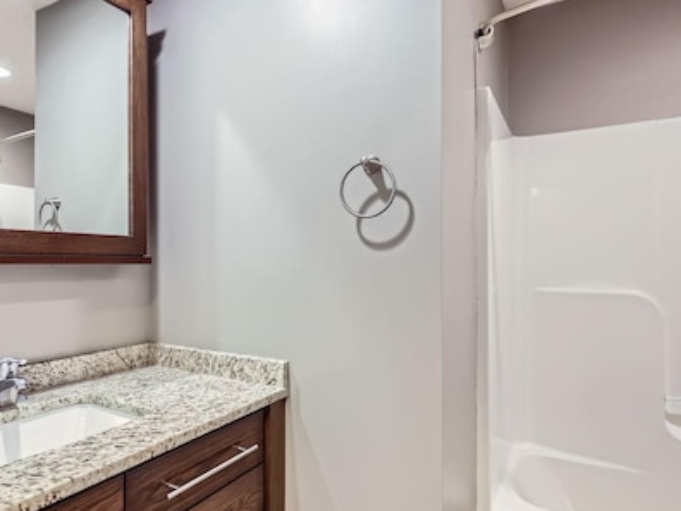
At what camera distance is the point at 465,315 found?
1.58 metres

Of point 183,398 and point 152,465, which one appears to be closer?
point 152,465

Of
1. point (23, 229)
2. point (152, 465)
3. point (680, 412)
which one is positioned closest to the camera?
point (152, 465)

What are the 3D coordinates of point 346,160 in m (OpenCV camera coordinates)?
(0.00, -0.27, 1.43)

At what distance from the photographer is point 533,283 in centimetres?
235

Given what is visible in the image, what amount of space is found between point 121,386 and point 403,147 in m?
1.11

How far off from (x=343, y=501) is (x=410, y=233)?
80cm

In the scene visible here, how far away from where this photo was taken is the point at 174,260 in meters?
1.71

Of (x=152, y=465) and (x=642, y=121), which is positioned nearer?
(x=152, y=465)

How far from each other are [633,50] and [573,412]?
1572mm

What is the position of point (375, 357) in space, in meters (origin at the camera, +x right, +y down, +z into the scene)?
(0.09, 0.29, 1.38)

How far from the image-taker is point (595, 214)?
7.40 feet

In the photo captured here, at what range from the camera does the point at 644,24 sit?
2.34 meters

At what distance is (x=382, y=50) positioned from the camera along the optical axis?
4.57ft

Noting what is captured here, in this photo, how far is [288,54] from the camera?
4.98 feet

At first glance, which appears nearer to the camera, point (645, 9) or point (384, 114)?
point (384, 114)

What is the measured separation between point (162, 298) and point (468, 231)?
1.10 metres

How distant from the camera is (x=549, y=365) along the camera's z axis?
7.63 ft

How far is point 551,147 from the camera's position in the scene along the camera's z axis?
2.30 metres

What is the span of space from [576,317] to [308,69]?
62.9 inches

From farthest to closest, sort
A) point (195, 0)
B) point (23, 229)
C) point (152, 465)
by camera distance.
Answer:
1. point (195, 0)
2. point (23, 229)
3. point (152, 465)

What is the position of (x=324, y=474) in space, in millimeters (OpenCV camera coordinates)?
(-57, 659, 1432)

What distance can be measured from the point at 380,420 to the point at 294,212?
657mm
